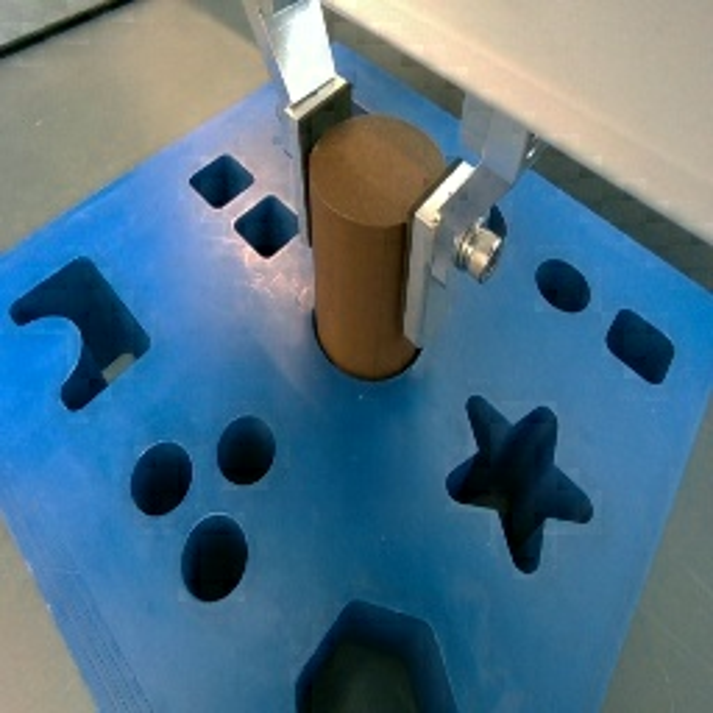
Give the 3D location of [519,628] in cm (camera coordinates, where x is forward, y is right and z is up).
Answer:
(12.1, 4.8, -5.7)

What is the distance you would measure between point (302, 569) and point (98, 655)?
0.181 ft

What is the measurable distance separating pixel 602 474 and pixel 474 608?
5.8cm

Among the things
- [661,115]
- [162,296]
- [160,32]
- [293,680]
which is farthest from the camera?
[160,32]

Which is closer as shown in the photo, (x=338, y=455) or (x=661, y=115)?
(x=661, y=115)

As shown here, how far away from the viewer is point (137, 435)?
142 mm

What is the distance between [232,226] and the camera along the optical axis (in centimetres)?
18.7

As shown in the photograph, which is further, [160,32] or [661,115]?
[160,32]

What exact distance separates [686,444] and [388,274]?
11.8 centimetres

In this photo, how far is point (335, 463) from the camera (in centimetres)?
14.1

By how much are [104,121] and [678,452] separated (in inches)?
14.09

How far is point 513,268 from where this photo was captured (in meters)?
0.184

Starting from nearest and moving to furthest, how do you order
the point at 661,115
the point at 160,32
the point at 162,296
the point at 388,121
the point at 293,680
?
the point at 661,115 → the point at 293,680 → the point at 388,121 → the point at 162,296 → the point at 160,32

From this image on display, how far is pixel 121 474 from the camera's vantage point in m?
0.135

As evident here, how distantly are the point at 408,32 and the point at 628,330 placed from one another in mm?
148

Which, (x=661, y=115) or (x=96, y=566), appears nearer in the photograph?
(x=661, y=115)

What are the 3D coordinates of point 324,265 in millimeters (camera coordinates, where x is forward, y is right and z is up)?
(130, -7, 20)

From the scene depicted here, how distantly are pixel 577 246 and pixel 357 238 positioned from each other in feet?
0.420

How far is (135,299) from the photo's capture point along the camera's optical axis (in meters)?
0.167

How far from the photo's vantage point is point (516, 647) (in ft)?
0.391

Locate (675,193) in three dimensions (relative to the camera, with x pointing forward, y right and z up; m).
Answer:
(0.065, 0.049, 0.018)

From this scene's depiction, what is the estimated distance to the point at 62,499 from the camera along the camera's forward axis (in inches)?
5.15

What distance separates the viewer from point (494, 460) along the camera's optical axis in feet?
0.542
